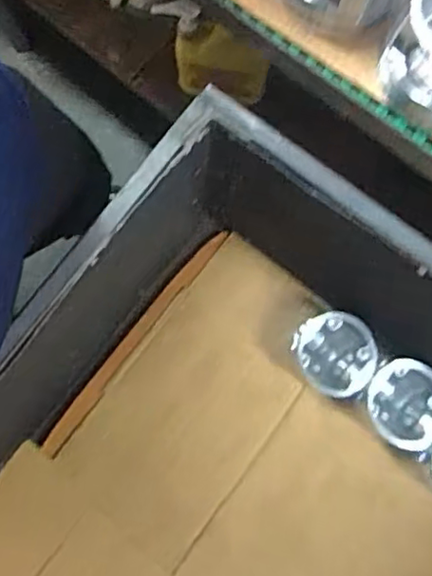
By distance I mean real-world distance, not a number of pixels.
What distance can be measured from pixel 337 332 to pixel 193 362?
9.67 inches

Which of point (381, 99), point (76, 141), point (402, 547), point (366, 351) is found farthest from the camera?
point (402, 547)

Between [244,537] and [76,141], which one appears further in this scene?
[244,537]

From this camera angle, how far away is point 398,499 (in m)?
1.175

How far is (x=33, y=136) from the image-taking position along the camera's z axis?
0.880 metres

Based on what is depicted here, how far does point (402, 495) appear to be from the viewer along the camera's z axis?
1.172 m

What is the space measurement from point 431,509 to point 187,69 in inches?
32.56

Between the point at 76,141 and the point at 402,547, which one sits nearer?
the point at 76,141

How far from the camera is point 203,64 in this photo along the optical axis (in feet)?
2.686

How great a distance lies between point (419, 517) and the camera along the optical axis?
45.74 inches

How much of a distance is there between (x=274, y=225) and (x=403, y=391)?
33.2 centimetres

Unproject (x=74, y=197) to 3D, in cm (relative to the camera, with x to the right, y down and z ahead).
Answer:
(-21.3, -13.8, 89.6)

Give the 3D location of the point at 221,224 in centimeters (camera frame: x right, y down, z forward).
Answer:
(0.8, -12.1, 110.6)

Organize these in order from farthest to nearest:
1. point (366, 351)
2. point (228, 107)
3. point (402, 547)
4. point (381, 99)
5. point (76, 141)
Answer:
point (402, 547) → point (366, 351) → point (76, 141) → point (228, 107) → point (381, 99)

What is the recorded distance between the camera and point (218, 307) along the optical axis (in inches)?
43.41

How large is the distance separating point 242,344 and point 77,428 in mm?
309

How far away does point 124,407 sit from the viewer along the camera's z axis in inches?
43.22

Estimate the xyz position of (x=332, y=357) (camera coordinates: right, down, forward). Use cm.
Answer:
(18.3, 9.7, 104.5)

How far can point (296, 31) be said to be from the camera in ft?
1.643

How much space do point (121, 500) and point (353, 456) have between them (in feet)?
1.349

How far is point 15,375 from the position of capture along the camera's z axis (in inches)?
40.41

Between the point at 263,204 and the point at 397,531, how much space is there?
58.8 centimetres
